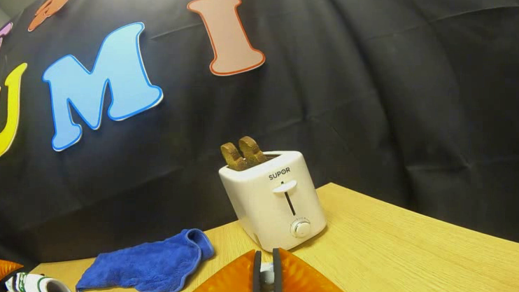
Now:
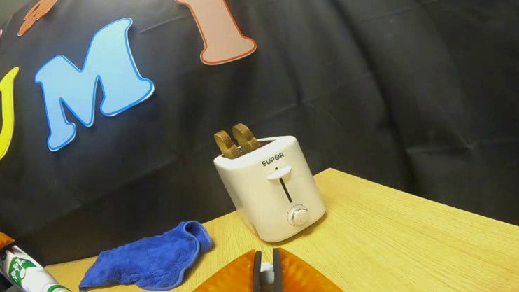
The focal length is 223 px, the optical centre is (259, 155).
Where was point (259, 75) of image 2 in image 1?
[266, 88]
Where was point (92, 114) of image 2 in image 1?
[99, 117]
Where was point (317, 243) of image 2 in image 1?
[317, 254]
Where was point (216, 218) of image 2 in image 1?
[218, 227]
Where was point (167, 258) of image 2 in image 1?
[168, 263]
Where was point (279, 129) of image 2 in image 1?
[283, 142]
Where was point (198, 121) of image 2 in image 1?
[204, 131]
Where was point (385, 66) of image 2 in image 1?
[390, 84]
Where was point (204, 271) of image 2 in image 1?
[205, 275]
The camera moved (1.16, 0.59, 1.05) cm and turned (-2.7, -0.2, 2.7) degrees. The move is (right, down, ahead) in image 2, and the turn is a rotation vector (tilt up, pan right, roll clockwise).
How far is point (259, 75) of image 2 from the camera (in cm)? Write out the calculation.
Match in image 1: (266, 88)
Lens distortion: too large to triangulate
Depth: about 56.2 cm
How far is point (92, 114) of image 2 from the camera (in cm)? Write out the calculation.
Match in image 1: (99, 117)
Lens distortion: too large to triangulate
Depth: about 42.3 cm
